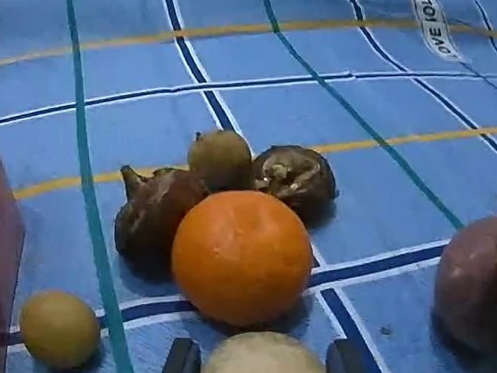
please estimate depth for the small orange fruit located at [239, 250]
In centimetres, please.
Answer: 14.1
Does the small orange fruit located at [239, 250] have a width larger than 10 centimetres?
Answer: No.
